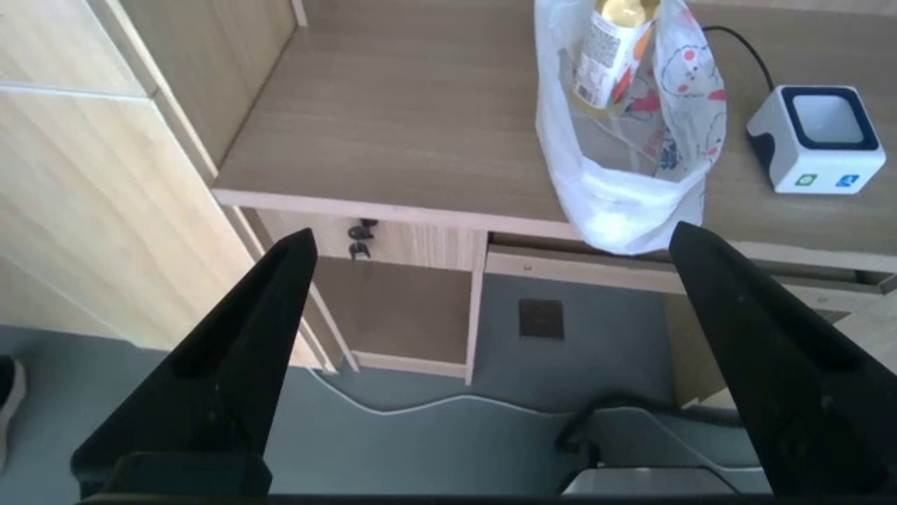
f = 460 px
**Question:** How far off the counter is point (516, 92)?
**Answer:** It's 0 millimetres up.

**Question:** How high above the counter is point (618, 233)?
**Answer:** Its height is 43 millimetres.

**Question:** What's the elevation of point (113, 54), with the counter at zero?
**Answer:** Its height is 154 millimetres.

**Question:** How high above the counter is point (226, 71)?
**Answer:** It's 61 millimetres up.

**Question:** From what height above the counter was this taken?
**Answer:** It's 395 millimetres up.

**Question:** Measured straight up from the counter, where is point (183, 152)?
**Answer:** It's 42 millimetres up.

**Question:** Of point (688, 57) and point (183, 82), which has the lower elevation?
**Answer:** It's point (688, 57).

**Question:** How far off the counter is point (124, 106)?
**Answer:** Its height is 96 millimetres.

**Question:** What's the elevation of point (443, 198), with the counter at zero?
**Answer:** Its height is 0 millimetres.

